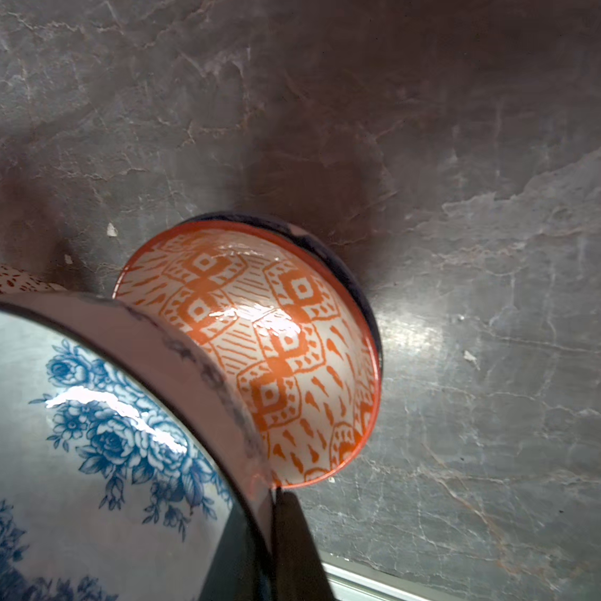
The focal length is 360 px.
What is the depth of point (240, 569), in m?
0.068
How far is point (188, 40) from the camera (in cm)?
16.8
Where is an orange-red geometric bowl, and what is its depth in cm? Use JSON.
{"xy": [254, 341], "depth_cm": 19.5}
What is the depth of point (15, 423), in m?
0.126
